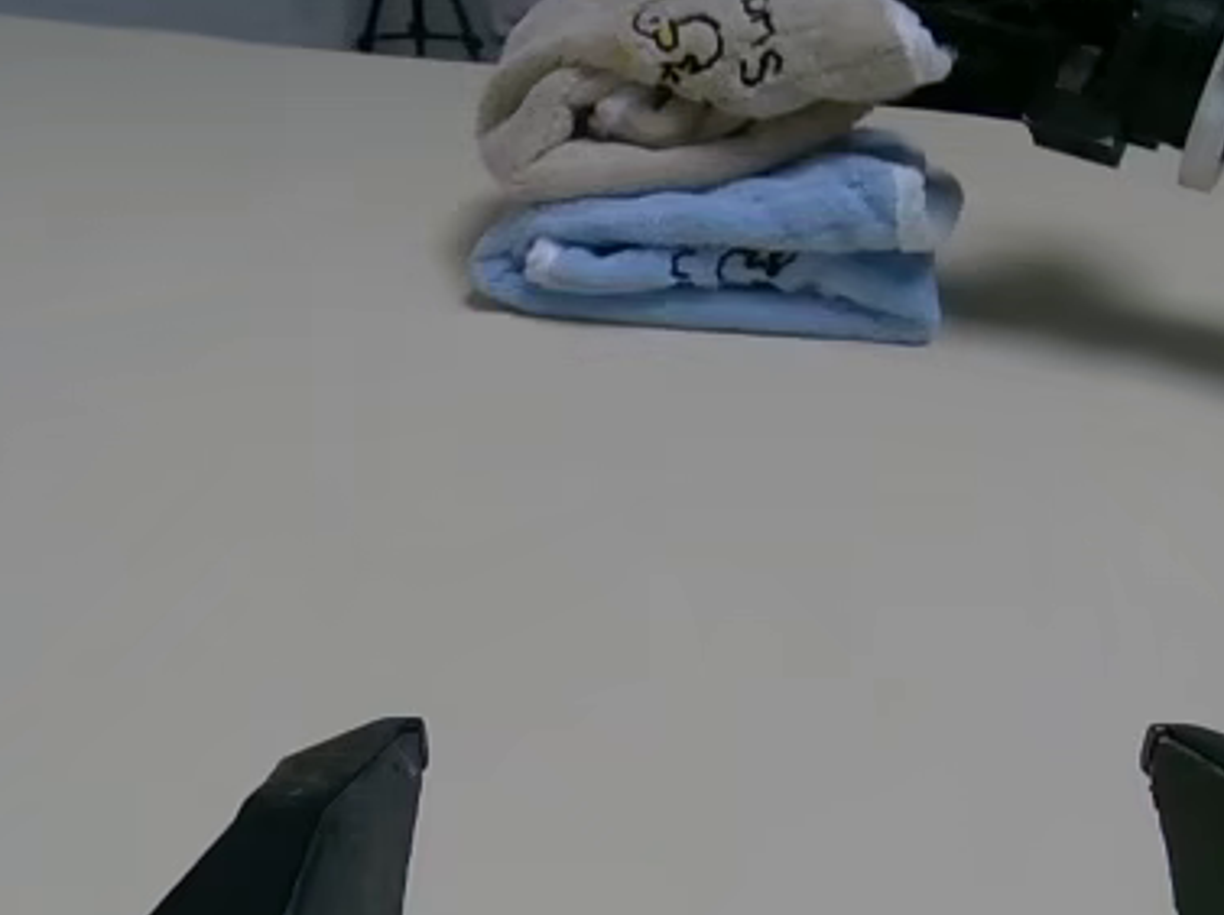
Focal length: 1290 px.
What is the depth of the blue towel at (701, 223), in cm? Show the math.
Physical span ≈ 15.0 cm
Opposite edges: (518, 211), (942, 241)
Span in pixels = √((942 - 518)² + (241 - 211)²) = 425 px
Distance from the camera = focal length × physical span / span in pixels = 1290 × 15.0 / 425 = 45.5 cm
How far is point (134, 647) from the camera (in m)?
0.302
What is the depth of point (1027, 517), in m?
0.356
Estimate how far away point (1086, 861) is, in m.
0.244
